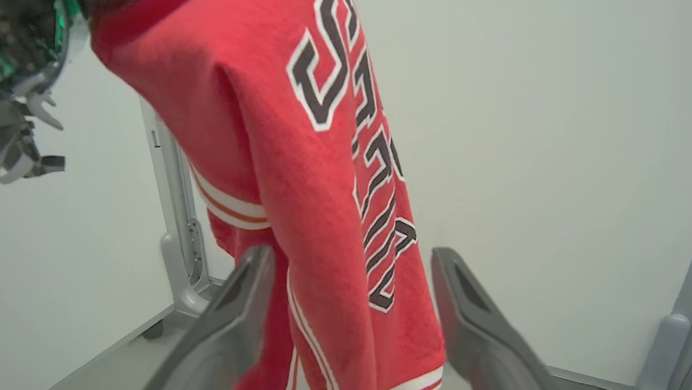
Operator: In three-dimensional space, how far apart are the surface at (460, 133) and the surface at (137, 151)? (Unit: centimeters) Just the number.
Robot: 56.1
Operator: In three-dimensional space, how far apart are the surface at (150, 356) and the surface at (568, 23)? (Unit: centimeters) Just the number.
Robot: 93.9
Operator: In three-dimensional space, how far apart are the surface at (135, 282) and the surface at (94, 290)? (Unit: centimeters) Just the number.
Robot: 8.3
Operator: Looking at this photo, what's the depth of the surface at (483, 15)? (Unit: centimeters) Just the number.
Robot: 57.0
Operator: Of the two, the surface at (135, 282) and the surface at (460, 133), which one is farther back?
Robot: surface at (135, 282)
